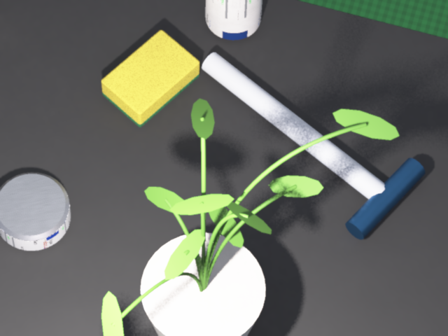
Input: Can you tell me whether point column 414, row 26 or the hammer at column 323, row 150 is closer to the camera? Reply in plain English.
Output: The hammer at column 323, row 150 is closer to the camera.
Input: Judging from the image, how far is the hammer at column 323, row 150 from the can at column 33, row 211? Reply in plain English.
Output: My estimate is 0.34 m.
Input: what depth is the can at column 33, row 211 at
Reply in plain English.
Output: I'd say 2.05 m.
Input: Which is nearer in depth, the sponge at column 150, row 78 or point column 234, row 243? Reply in plain English.
Output: point column 234, row 243
